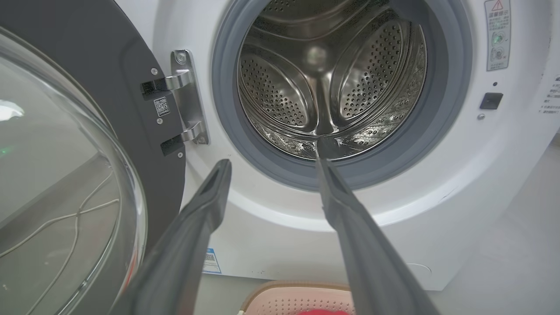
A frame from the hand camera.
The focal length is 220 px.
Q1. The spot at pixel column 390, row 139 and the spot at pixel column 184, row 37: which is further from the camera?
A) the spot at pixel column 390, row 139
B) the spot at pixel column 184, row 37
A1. A)

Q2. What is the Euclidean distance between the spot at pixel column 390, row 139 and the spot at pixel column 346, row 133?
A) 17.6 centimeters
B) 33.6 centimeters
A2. B)

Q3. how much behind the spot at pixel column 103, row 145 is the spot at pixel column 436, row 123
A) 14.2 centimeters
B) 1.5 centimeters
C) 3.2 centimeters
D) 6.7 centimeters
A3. A)

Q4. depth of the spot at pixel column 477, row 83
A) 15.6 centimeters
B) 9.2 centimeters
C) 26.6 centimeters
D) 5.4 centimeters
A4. C)

